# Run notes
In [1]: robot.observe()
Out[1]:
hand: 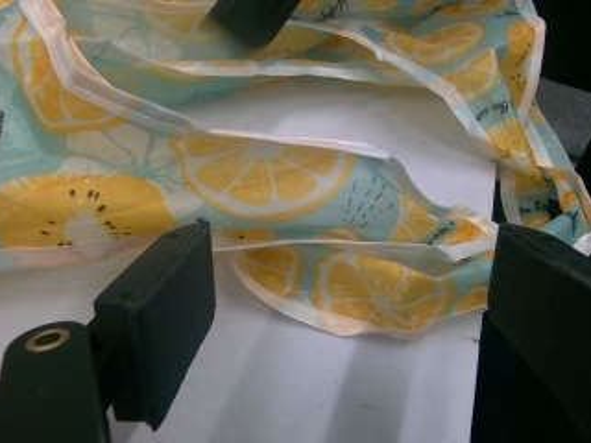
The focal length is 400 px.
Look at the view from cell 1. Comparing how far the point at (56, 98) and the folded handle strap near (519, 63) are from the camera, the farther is the folded handle strap near (519, 63).
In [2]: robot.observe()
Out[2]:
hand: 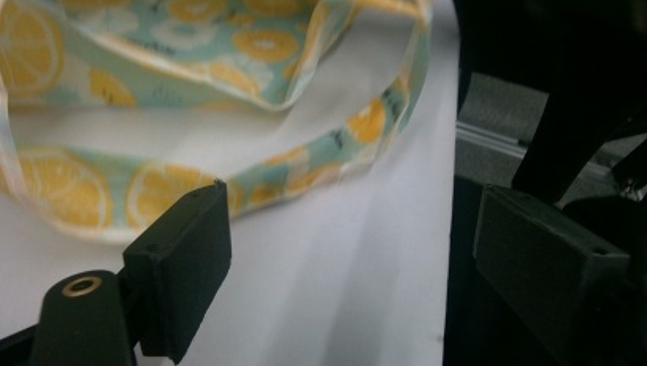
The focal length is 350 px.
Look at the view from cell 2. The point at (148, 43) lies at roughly two hundred thirty-five millimetres from the camera.
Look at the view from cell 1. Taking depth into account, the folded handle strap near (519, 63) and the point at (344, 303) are one hundred forty-five millimetres apart.
